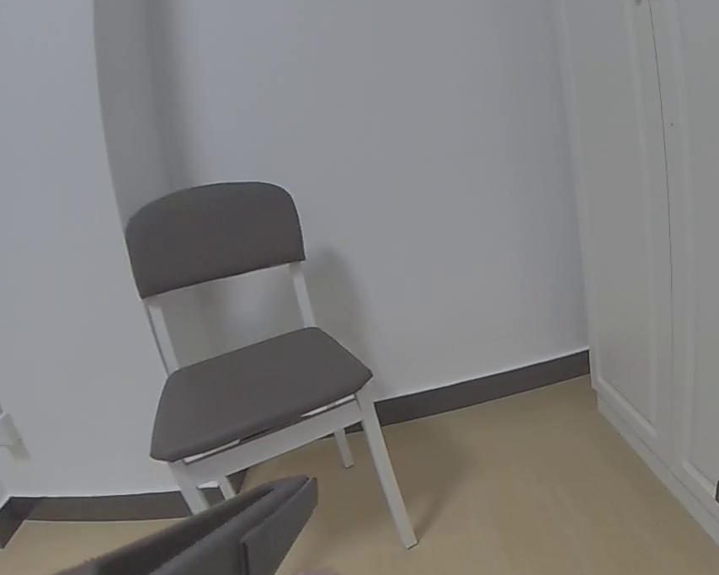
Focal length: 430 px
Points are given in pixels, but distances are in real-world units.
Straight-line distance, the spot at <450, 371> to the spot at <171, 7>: 131.8 centimeters.
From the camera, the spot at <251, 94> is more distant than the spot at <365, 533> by 17.8 centimeters.
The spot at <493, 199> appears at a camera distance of 116.7 centimeters.
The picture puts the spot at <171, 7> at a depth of 108.8 centimeters.
